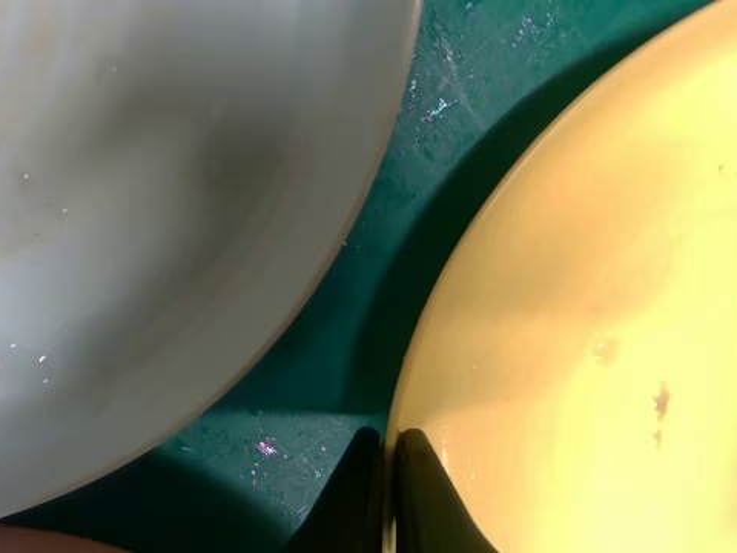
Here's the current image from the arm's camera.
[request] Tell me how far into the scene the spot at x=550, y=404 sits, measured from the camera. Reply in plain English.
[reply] It's 108 mm away.
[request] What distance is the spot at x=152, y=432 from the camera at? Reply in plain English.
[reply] It's 88 mm away.
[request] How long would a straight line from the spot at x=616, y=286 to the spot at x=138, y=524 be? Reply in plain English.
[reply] I'd say 113 mm.
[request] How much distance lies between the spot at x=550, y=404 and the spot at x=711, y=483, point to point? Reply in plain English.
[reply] ~52 mm
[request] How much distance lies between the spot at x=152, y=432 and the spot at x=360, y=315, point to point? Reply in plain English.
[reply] ~43 mm
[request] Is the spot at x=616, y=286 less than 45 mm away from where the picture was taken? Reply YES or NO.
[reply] NO
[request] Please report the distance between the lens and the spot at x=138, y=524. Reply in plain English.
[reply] Depth: 106 mm.
